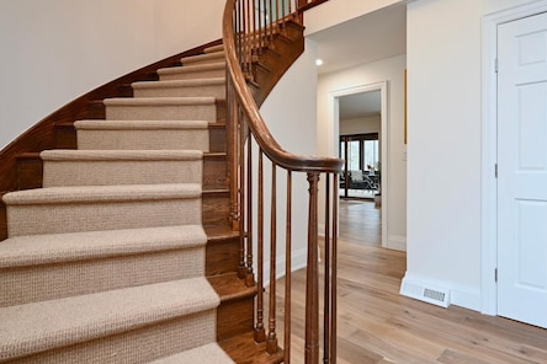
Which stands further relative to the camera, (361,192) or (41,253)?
(361,192)

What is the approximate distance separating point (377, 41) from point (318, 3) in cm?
73

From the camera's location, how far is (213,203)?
171 centimetres

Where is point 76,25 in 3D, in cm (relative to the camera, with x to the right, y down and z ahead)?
(-136, -112, 249)

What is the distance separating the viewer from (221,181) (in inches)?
74.5

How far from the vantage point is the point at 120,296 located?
1274 mm

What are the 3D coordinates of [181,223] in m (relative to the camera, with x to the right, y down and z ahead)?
(-0.43, 0.20, 1.66)

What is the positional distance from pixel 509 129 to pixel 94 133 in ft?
8.82

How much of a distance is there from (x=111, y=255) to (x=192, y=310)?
1.27 feet

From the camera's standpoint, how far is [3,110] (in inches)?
82.1

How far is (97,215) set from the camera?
1571 millimetres

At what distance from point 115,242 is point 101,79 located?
1.78 meters

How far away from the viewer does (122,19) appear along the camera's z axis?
2.75m

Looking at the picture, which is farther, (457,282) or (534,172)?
(457,282)

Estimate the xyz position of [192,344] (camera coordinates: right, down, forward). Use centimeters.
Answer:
(-29, 61, 126)

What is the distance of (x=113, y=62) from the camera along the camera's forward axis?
271 cm

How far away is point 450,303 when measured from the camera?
2179 mm

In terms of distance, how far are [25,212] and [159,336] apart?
2.72ft

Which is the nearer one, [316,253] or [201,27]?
[316,253]

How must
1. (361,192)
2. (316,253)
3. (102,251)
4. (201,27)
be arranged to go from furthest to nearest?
(361,192)
(201,27)
(102,251)
(316,253)

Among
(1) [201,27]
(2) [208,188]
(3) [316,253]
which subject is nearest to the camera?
(3) [316,253]

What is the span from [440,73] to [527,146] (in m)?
0.81

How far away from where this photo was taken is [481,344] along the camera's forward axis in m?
1.68
